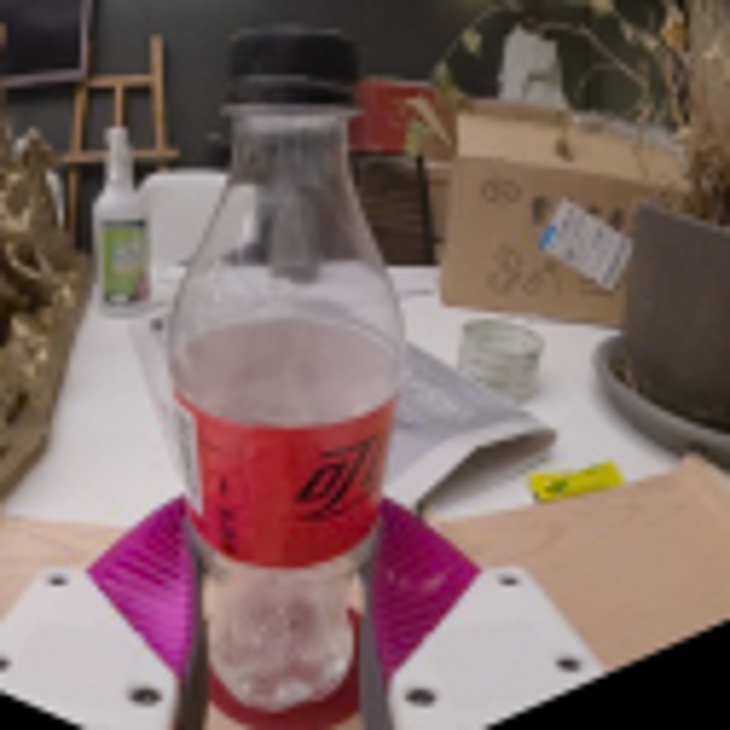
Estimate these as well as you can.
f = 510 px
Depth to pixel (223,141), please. 163.4 cm
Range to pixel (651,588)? 25.5 cm
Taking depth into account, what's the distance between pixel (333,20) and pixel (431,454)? 217.7 cm
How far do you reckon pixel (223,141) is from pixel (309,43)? 179.3 cm
